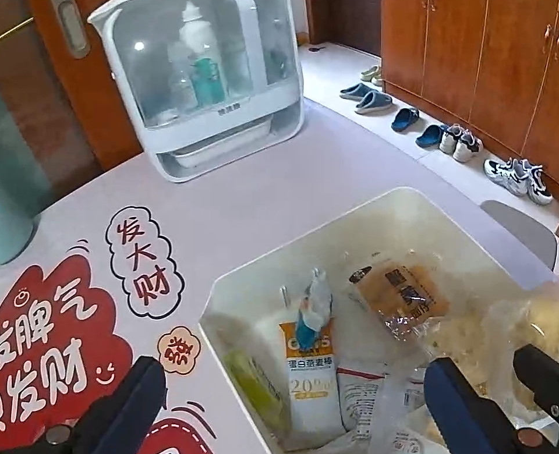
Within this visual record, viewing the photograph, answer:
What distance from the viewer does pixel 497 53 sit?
1.296 metres

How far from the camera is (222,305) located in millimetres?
313

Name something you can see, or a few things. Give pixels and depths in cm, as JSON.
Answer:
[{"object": "orange-labelled bread pack", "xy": [401, 293], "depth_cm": 30.6}, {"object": "green snack pack", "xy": [255, 389], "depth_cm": 26.7}, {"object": "white oat-bar pouch", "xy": [311, 372], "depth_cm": 29.7}, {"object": "white bin", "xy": [401, 203], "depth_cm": 34.8}, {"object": "printed table mat", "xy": [37, 366], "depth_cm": 34.9}]

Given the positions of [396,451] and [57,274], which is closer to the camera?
[396,451]

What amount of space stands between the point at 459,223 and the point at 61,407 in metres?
0.529

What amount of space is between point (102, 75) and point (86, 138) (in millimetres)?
126

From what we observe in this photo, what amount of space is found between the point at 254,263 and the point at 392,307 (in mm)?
128

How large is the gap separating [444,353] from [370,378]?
0.069 meters

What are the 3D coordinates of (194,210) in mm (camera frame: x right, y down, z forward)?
(-119, -24, 494)

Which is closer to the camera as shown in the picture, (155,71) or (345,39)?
(155,71)

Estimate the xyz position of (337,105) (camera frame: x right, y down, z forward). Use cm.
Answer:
(34.9, -75.2, 209.9)

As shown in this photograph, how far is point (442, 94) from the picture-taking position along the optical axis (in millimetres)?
1731

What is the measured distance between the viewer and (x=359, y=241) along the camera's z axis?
1.174 feet

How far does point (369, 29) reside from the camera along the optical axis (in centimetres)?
253.8

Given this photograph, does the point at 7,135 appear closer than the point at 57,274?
No

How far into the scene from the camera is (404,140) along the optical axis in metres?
1.767

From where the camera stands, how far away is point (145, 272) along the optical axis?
42.9 cm

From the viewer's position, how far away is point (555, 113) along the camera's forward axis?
1.177 metres
